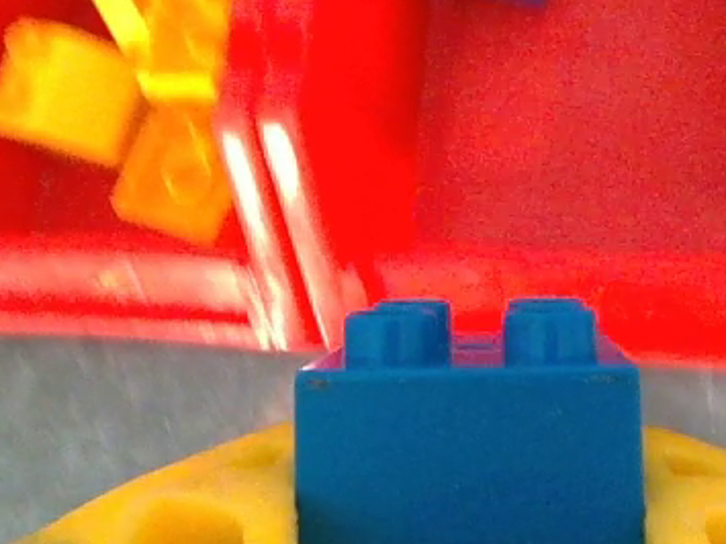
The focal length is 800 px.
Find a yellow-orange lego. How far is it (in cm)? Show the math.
Position in the image: (60, 95)
Opposite edges: (47, 147), (81, 31)
Size in the image = √((81 - 47)² + (147 - 31)²) = 121 px
Real size ≈ 3.5 cm
Depth = focal length × real size / size in the image = 800 × 3.5 / 121 = 23.1 cm
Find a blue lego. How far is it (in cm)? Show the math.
Position in the image: (469, 473)
Opposite edges: (295, 485), (643, 480)
Size in the image = √((643 - 295)² + (485 - 480)²) = 348 px
Real size ≈ 3.1 cm
Depth = focal length × real size / size in the image = 800 × 3.1 / 348 = 7.1 cm
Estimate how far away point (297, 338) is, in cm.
18.8
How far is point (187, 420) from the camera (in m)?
0.224
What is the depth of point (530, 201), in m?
0.222
